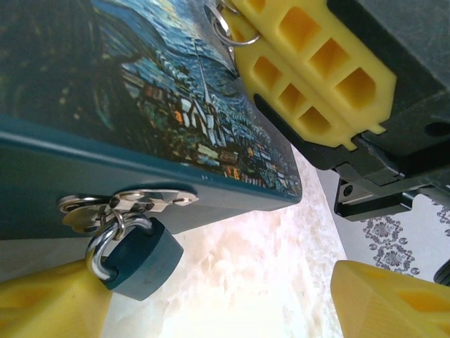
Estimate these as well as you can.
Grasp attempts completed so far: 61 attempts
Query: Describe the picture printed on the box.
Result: It shows a painterly night scene with swirling blue brushstrokes above a village of small houses, in the style of Van Gogh's The Starry Night.
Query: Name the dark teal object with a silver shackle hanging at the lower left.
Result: It is a padlock.
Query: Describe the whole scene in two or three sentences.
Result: A dark teal box with a painted picture on its surface is seen up close, with a padlock hanging from a metal fitting on its side. Yellow and black gripper parts reach in from the edges of the view. Below is a pale, marbled surface, with a light area bearing dark ornate motifs off to the right.
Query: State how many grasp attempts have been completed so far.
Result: 61 attempts
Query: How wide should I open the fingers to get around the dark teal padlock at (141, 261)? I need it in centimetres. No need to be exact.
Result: Approximately 2 centimeters
